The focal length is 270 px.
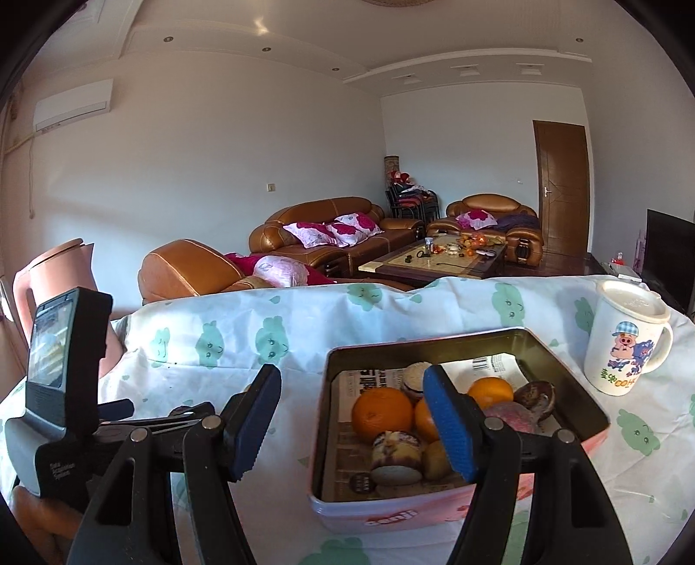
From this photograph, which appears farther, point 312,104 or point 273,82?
point 312,104

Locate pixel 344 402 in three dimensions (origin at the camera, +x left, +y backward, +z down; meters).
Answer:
(0.005, -0.228, 0.092)

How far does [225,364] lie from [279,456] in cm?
16.1

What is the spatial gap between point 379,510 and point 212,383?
0.790 ft

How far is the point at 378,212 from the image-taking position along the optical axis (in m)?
3.725

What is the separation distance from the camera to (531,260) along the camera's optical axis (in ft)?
8.568

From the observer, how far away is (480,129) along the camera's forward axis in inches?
125.64

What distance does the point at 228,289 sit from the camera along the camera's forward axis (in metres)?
1.087

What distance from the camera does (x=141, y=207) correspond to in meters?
1.637

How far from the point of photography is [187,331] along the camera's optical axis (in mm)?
317

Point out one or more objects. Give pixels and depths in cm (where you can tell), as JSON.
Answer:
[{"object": "purple fruit", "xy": [511, 413], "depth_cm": 13.4}, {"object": "tin", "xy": [391, 513], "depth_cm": 10.3}, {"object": "white lidded cartoon mug", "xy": [626, 339]}]

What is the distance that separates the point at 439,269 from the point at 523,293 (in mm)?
1327

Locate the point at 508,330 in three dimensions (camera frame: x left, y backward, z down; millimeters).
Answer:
(-158, -233, 31)

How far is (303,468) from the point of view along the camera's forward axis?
6.60 inches

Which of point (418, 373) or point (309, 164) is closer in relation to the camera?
point (418, 373)

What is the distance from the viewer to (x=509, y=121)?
112.66 inches

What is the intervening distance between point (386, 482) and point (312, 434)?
0.260 ft

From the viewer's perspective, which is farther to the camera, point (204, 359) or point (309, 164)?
point (309, 164)
